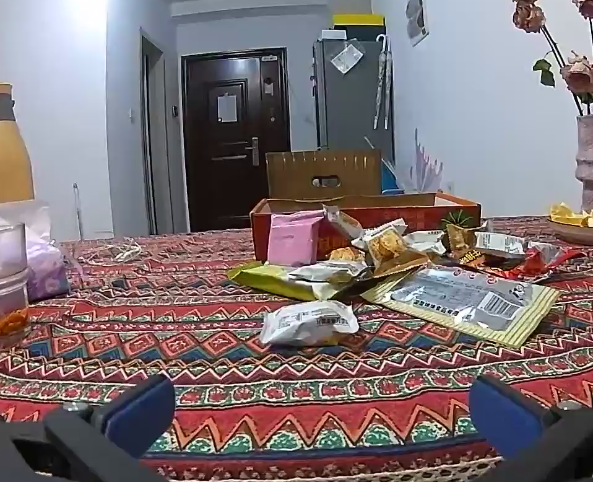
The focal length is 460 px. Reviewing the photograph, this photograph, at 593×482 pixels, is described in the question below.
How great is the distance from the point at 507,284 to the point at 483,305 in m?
0.032

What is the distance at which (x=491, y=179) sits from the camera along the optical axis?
168.5cm

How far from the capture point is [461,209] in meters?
0.610

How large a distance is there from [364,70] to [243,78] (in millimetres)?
2000

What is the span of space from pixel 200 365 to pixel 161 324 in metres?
0.102

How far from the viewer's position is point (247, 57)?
4.734 metres

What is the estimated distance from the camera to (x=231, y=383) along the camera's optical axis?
28.8cm

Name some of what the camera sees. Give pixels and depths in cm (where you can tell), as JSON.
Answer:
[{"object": "worktop", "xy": [389, 410], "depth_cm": 23.9}, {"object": "open red cardboard box", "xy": [363, 212]}, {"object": "small white packet", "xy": [309, 323], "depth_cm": 33.7}]

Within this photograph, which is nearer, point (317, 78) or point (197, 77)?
point (317, 78)

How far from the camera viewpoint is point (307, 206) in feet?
2.718

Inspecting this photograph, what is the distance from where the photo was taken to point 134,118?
3.351 meters

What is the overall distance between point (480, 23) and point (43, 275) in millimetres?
1771

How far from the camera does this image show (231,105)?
15.835 feet

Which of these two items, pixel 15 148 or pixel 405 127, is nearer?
pixel 15 148

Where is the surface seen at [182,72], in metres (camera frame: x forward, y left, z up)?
(4.738, 1.254, 1.849)

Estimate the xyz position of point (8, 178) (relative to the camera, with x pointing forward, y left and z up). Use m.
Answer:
(0.576, 0.418, 0.096)

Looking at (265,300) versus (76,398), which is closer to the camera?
(76,398)

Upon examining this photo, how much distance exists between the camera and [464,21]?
5.778ft
